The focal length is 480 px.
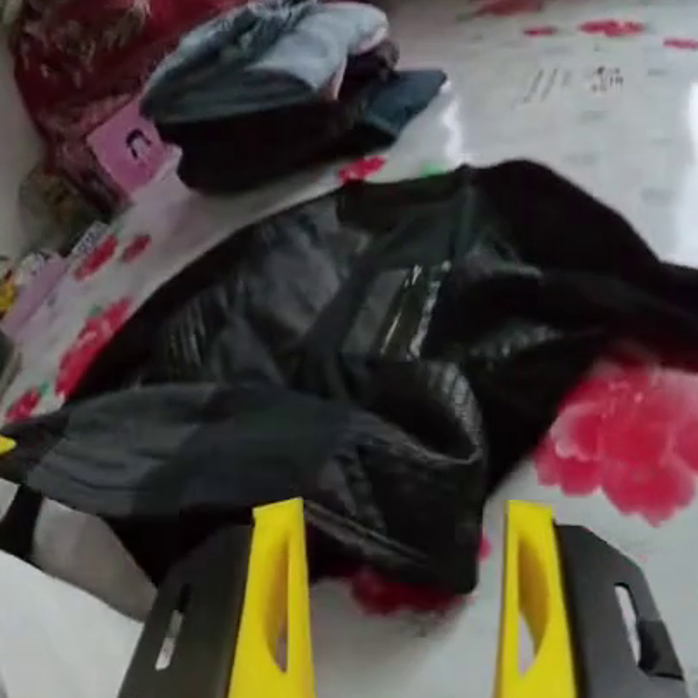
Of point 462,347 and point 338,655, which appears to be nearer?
point 338,655

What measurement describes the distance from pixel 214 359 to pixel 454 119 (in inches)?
25.96

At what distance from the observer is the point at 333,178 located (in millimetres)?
934

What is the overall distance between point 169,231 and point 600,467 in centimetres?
104.8

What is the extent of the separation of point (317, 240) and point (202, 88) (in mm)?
454

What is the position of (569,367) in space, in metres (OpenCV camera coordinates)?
(0.203, 0.009, 0.427)

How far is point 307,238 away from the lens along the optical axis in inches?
30.10

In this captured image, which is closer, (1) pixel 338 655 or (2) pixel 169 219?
(1) pixel 338 655

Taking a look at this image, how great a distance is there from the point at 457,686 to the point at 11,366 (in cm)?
125.6

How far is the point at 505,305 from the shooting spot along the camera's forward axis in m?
0.487

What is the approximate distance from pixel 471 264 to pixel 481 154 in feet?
1.195

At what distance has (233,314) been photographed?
2.317 feet

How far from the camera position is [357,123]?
0.933 m

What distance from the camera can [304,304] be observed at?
640 millimetres

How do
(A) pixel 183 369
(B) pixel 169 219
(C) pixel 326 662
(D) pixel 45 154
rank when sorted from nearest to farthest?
(C) pixel 326 662, (A) pixel 183 369, (B) pixel 169 219, (D) pixel 45 154

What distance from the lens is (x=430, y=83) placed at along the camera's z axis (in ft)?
3.366

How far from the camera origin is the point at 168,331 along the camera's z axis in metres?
0.730

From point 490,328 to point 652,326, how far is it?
0.521 feet

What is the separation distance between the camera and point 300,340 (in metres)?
0.592

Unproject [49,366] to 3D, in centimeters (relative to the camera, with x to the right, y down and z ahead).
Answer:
(-67.6, -0.3, 99.8)

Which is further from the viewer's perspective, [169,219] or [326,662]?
[169,219]

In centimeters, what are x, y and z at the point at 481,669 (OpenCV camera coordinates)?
(10.3, 23.5, 29.8)

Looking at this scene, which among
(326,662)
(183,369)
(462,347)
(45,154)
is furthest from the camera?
(45,154)
